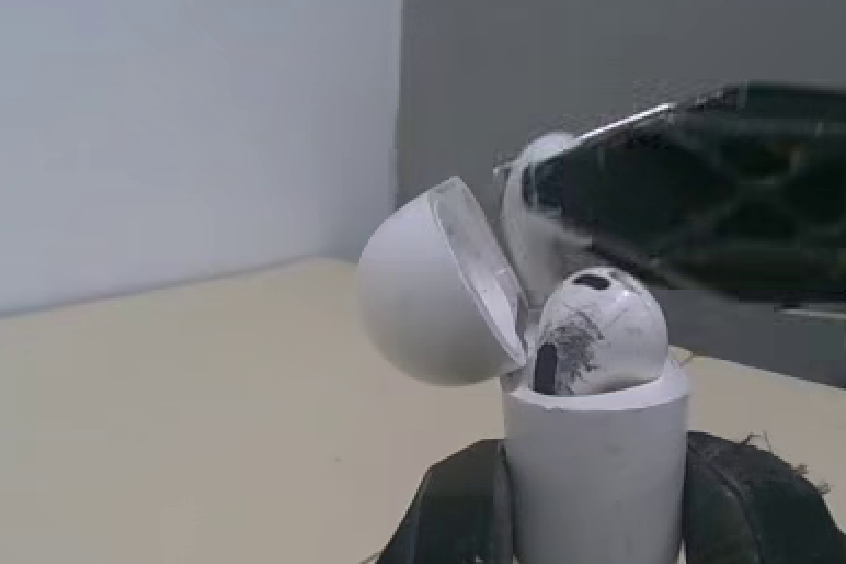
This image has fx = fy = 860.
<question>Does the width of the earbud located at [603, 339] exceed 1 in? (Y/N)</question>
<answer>N</answer>
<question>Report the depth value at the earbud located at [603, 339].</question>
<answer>About 8.6 cm</answer>
